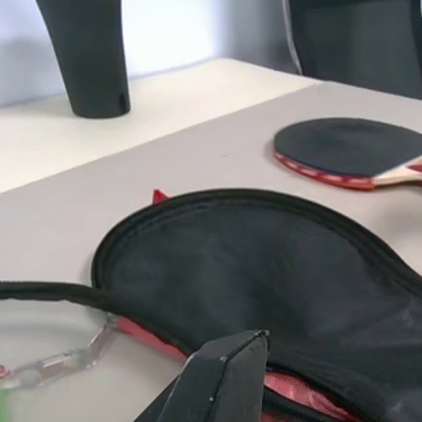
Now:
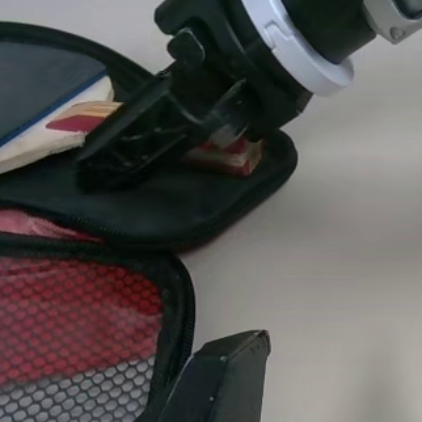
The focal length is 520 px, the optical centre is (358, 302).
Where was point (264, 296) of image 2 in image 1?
out of view
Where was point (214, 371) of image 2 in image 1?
on the gripper
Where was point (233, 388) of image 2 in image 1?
on the gripper
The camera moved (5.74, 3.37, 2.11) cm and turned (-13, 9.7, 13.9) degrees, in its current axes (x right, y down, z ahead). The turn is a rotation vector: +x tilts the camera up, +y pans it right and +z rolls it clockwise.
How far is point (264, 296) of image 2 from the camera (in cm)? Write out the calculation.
Same point in image 1: out of view, so can't triangulate
Depth ≈ 20.4 cm
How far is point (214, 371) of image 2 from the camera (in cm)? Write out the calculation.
Same point in image 1: it moves with the camera, so can't triangulate
Depth ≈ 7.4 cm
